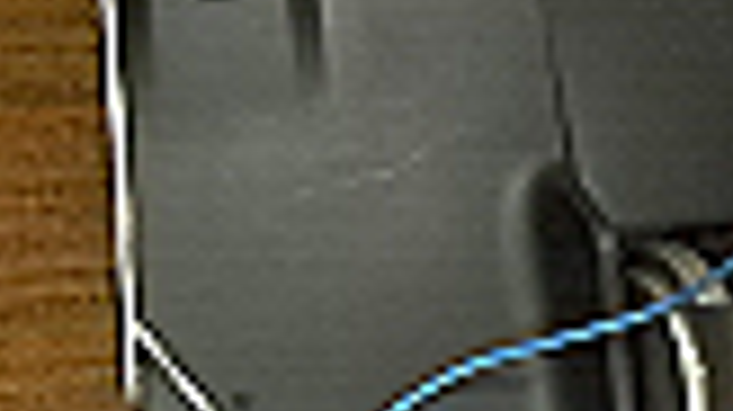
Q1. Where along the depth axis is point (353, 84), counting from the camera (centimeters)?
A1. 43.8 cm.

Q2. What's farther from the viewpoint: point (478, 93) or point (674, 281)?
A2. Point (478, 93).

Q3. Say how much deeper point (281, 326) sits than point (674, 379). Report lengths in centimeters.
A3. 7.1 cm.

Q4. i need the depth for point (308, 147)
Report lengths in centimeters.
A4. 42.9 cm.

Q5. Find the distance between point (254, 361) and the camera. Report lengths in centimeters.
A5. 40.0 cm.

Q6. Give an estimate of the distance between point (674, 281) and point (254, 361). Report lengths in centimeters.
A6. 20.1 cm.

Q7. what's the real distance point (674, 379) to point (353, 84)
Report lengths in centimeters.
A7. 22.2 cm.

